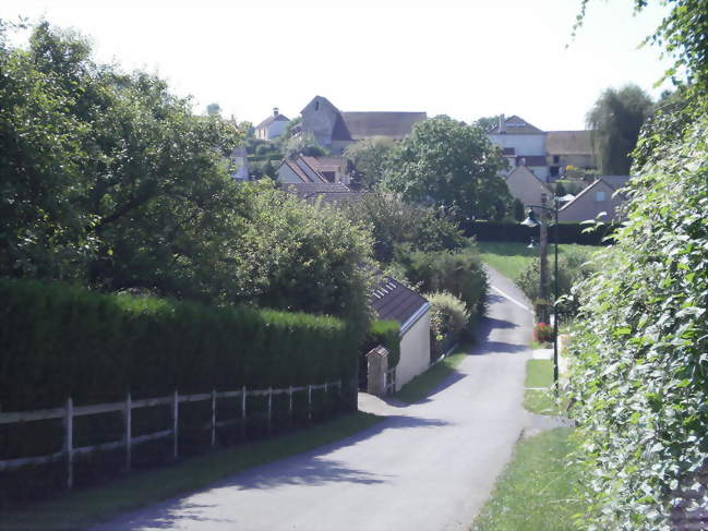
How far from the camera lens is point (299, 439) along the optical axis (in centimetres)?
1958

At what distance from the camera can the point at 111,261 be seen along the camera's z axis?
16.5 m

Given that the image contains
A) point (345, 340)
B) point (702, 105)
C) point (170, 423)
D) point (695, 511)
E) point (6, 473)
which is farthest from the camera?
point (345, 340)

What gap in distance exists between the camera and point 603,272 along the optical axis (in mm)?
7096

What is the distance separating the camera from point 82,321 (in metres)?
11.0

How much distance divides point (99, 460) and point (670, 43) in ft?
29.3

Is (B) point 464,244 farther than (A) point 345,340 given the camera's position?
Yes

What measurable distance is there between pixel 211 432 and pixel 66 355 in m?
5.58

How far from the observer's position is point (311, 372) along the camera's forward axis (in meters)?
22.0

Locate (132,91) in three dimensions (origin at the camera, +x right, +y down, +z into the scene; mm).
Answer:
(-4952, -3903, 19238)

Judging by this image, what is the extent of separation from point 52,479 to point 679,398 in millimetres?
8091

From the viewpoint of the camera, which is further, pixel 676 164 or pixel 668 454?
pixel 676 164

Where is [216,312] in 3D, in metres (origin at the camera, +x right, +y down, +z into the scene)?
(-2.49, 0.85, 15.58)

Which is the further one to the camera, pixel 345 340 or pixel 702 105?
pixel 345 340

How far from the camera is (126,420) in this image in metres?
12.7

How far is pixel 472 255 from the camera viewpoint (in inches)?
2291

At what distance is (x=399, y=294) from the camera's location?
42.6 meters

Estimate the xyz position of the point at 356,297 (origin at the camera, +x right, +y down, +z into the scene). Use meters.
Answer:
(0.07, 0.97, 26.47)

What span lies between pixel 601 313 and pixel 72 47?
49.1ft

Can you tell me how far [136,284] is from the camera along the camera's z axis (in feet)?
57.6

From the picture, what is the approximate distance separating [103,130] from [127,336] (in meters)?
6.85

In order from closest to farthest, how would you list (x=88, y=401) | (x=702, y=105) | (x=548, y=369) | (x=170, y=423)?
1. (x=702, y=105)
2. (x=88, y=401)
3. (x=170, y=423)
4. (x=548, y=369)

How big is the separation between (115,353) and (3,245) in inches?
86.5
